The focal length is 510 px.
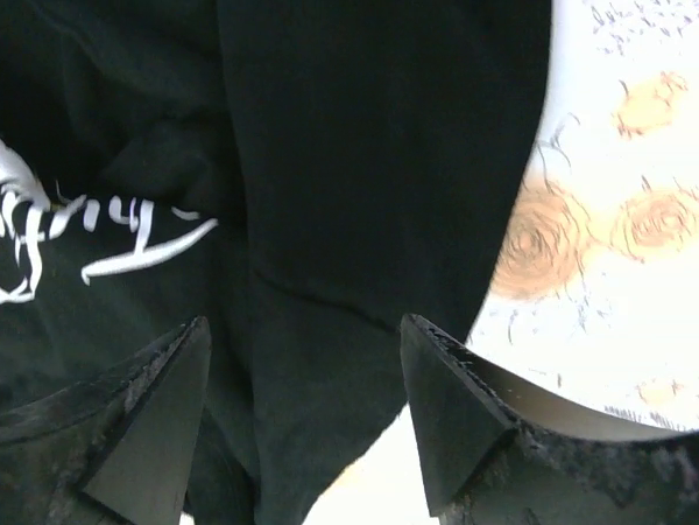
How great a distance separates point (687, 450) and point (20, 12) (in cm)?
23.0

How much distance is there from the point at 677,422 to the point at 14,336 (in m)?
0.26

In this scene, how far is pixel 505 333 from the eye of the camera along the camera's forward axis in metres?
0.20

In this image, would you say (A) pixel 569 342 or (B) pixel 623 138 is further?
(A) pixel 569 342

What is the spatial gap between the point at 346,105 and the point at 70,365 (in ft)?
0.49

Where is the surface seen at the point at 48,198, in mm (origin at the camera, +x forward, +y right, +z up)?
(161, -102, 22)

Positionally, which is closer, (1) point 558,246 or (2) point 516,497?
(2) point 516,497

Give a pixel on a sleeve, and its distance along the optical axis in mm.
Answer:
(332, 363), 203 mm

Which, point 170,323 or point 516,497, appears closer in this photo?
point 516,497

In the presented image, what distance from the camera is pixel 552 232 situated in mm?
182

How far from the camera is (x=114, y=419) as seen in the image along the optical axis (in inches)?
2.95

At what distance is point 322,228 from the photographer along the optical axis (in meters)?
0.18

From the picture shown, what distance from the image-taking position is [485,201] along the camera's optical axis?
180 millimetres

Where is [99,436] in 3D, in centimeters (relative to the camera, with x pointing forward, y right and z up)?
(6.9, -3.6, -2.5)

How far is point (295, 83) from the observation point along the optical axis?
167mm

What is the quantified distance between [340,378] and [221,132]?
10.7 cm

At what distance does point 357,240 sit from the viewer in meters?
0.18

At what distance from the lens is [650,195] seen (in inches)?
6.79
